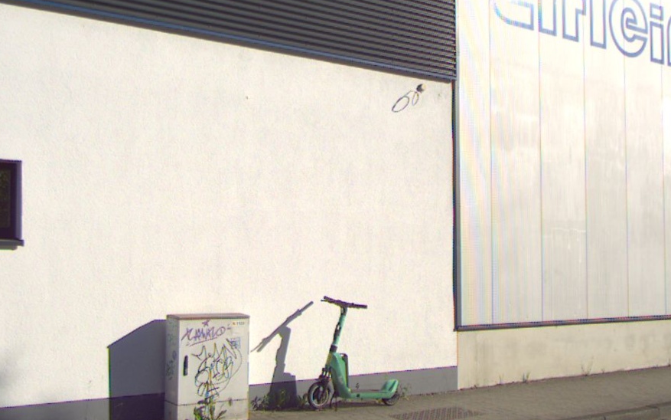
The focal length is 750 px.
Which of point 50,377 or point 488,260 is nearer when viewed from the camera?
point 50,377

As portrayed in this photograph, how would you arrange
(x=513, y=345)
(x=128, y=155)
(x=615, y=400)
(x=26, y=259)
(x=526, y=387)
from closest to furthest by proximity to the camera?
(x=26, y=259)
(x=128, y=155)
(x=615, y=400)
(x=526, y=387)
(x=513, y=345)

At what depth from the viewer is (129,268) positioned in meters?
7.31

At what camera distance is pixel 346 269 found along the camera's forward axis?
8.94 meters

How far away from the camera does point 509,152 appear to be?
1065cm

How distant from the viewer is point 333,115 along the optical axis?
894 centimetres

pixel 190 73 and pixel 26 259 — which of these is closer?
pixel 26 259

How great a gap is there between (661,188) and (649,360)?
272cm

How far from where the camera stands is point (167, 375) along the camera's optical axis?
7.16 metres

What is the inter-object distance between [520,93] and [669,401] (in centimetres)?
438

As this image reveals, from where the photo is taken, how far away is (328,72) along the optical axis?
8940mm

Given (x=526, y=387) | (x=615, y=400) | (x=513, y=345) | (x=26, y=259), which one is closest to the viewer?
(x=26, y=259)

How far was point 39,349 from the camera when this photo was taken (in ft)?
22.3

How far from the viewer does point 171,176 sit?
7.66m

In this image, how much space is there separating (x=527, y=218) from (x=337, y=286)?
3429 millimetres

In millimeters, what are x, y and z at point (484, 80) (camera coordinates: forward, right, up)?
(10421, 1995, 1682)

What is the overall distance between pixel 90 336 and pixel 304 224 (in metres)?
2.71

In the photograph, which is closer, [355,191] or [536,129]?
[355,191]

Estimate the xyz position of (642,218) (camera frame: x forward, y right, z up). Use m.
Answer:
(12.36, 4.88, -0.13)

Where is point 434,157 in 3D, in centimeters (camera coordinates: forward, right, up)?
(985, 126, 65)

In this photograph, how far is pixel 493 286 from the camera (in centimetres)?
1034

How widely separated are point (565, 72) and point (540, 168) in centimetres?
153

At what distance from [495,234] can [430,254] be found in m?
1.21
